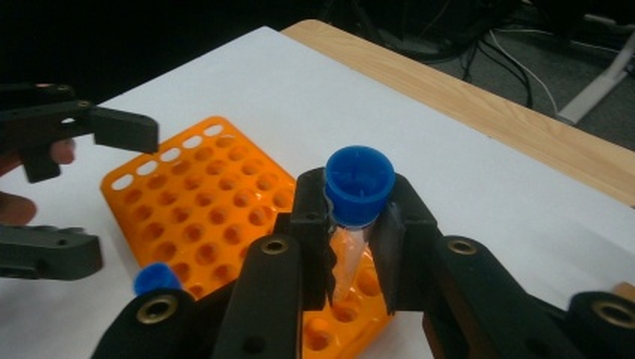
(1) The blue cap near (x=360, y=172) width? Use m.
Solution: 0.017 meters
